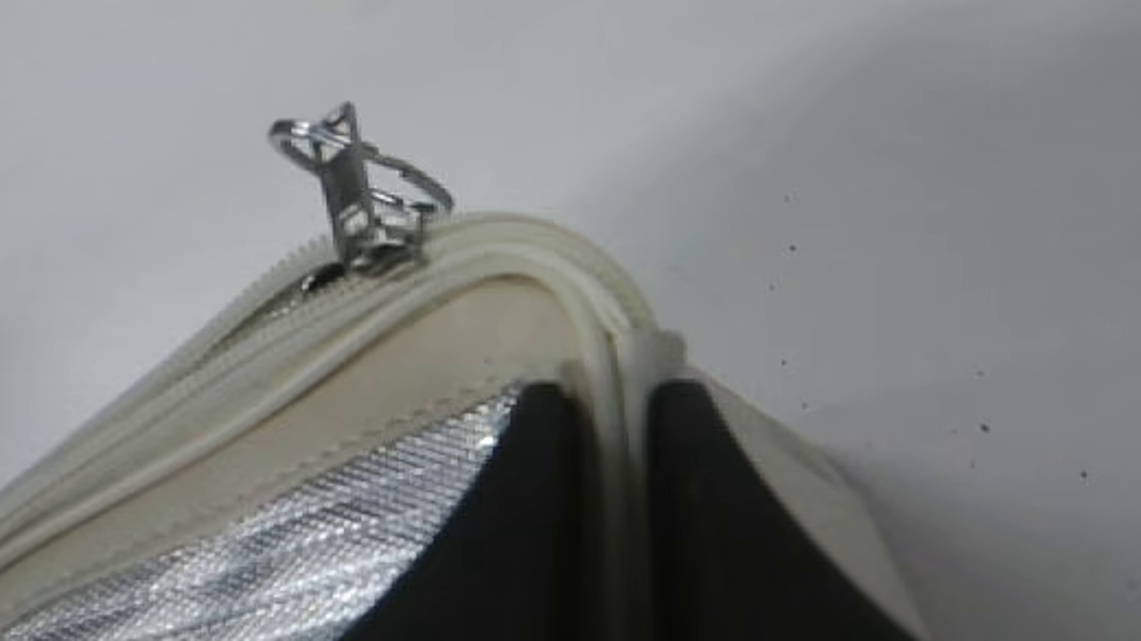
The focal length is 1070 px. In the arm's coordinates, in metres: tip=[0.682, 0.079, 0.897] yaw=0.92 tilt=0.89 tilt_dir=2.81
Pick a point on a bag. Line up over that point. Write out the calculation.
Bag: pixel (588, 622)
Where the gripper would land: (822, 585)
Gap right in the picture ≈ 0.002 m
Gap up in the picture ≈ -0.016 m
Picture right, in the arm's axes = (cos(yaw), sin(yaw)) = (cos(0.92), sin(0.92)) = (0.606, 0.796)
Picture up, in the arm's axes = (-sin(yaw), cos(yaw)) = (-0.796, 0.606)
Move = gap right × picture right + gap up × picture up = 0.002 × (0.606, 0.796) + (-0.016) × (-0.796, 0.606) = (0.014, -0.008) m
Target = tip + move = (0.682, 0.079) + (0.014, -0.008) = (0.696, 0.071) m
Length of the move = √(0.014² + (-0.008)²) = 0.016 m
Lined up before the move (within 0.02 m)? 0.016 < 0.02, so yes
